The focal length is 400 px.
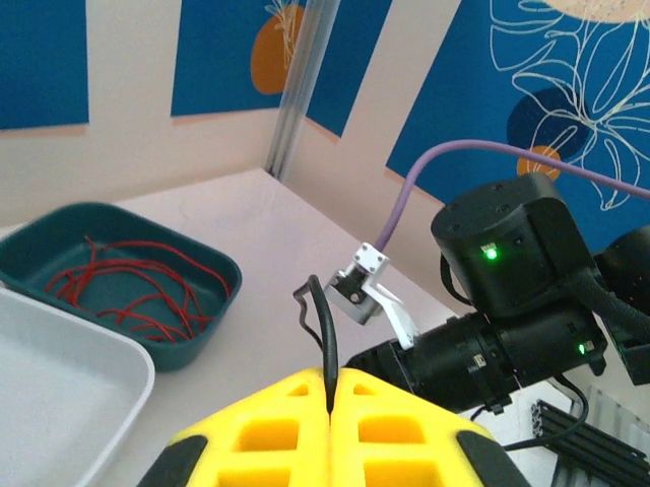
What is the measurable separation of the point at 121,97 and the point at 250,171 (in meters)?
0.314

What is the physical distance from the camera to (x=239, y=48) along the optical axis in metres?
0.650

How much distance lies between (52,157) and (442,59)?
592 mm

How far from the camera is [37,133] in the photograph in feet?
1.621

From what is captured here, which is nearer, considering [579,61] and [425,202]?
[579,61]

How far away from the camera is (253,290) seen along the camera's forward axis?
22.51 inches

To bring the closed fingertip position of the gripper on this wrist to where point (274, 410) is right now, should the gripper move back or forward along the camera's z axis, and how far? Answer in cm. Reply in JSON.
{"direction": "back", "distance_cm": 2.2}

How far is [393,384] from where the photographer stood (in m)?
0.238

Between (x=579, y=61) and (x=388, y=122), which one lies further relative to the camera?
(x=388, y=122)

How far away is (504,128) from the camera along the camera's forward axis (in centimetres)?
61.4

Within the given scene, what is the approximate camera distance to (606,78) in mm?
522

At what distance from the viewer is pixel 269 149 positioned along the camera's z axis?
2.859 feet

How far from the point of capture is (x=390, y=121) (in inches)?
28.46

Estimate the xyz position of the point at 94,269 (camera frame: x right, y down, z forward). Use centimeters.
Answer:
(-29.3, 3.4, 50.3)

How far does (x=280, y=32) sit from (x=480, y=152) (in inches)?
15.86

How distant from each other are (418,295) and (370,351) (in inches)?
17.62

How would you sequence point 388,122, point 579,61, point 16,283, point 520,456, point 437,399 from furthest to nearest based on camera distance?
point 388,122 → point 579,61 → point 520,456 → point 16,283 → point 437,399

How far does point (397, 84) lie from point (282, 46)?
221mm

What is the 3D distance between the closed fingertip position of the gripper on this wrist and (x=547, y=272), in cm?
16.8

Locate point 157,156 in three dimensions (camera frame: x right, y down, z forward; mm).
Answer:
(-277, -142, 656)

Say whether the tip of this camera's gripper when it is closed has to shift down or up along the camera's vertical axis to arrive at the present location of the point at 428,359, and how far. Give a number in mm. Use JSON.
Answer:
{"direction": "down", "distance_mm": 39}

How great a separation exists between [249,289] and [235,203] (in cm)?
21.4

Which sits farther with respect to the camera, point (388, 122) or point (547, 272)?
point (388, 122)

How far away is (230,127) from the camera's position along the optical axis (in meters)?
0.742

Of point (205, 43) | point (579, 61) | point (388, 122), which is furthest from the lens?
point (388, 122)

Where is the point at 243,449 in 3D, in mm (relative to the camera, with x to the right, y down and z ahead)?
(-14, 34, 65)

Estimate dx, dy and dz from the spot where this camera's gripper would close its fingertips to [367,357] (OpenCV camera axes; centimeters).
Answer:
(2.5, 3.8, 16.0)
